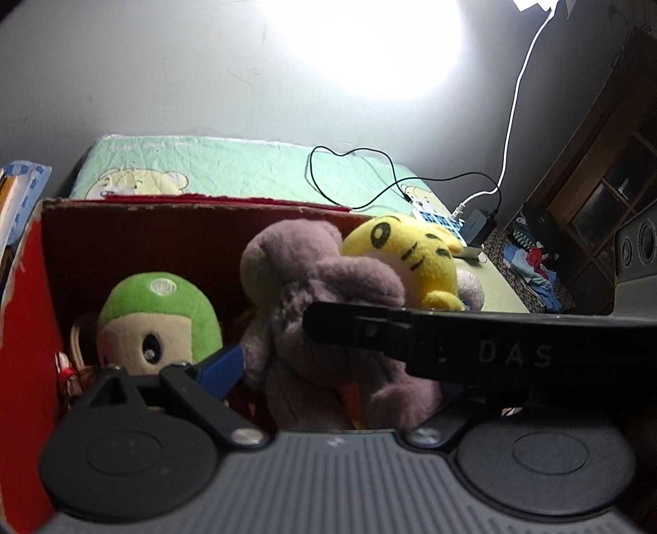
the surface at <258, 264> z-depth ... 15.9 centimetres.
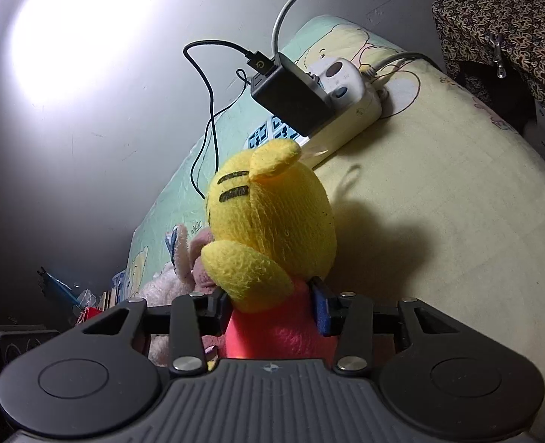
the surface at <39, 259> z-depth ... 80.9 centimetres.
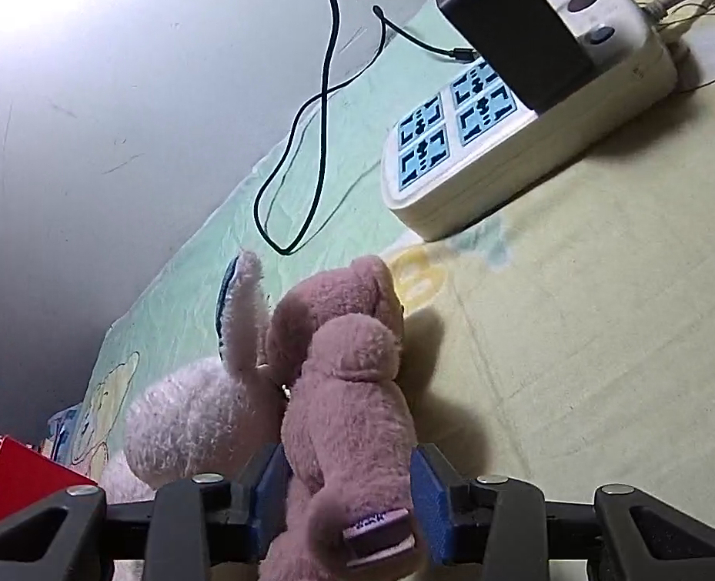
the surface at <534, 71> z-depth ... 22.2 centimetres.
